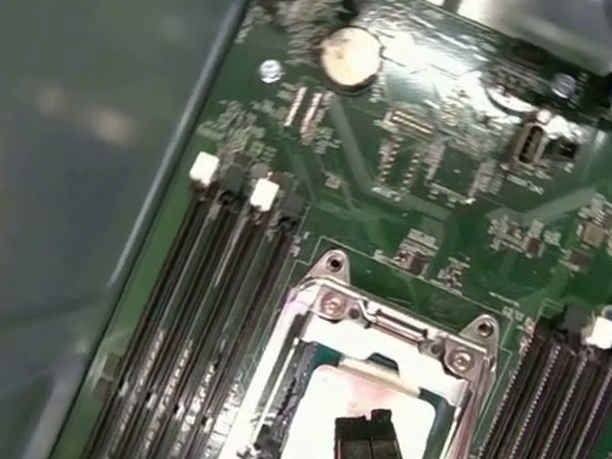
<question>The spot at pixel [431, 47]: less than 25 centimeters from camera? Write 1 for yes and 0 for no.</question>
<answer>1</answer>
<question>need distance the spot at pixel [531, 24] to the spot at pixel [191, 374]
Give it in cm. Round it. Answer in a sentence.</question>
<answer>The spot at pixel [531, 24] and the spot at pixel [191, 374] are 18 centimeters apart.</answer>
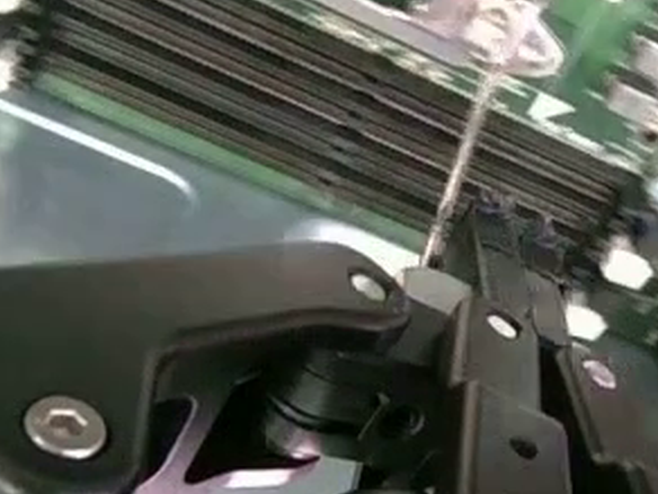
<question>The spot at pixel [431, 109]: less than 45 centimeters from camera? Write 1 for yes and 0 for no.</question>
<answer>1</answer>
<question>need distance the spot at pixel [372, 337] to the spot at pixel [431, 109]
Give it in cm. Round it. Answer in a sentence.</question>
<answer>The spot at pixel [372, 337] and the spot at pixel [431, 109] are 11 centimeters apart.</answer>
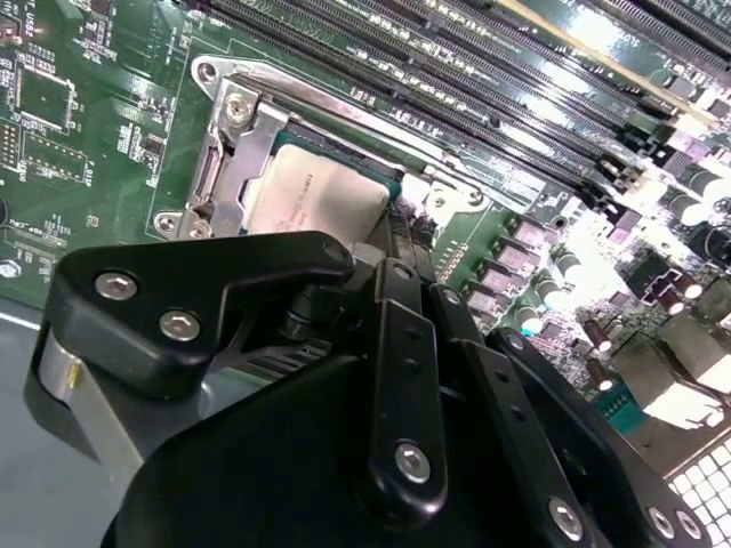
<question>The spot at pixel [433, 306]: less than 28 centimeters from camera? Write 1 for yes and 0 for no.</question>
<answer>1</answer>
<question>need distance the spot at pixel [481, 128] to the spot at pixel [628, 388]
Give it in cm. Round it. Answer in a sentence.</question>
<answer>The spot at pixel [481, 128] and the spot at pixel [628, 388] are 13 centimeters apart.</answer>
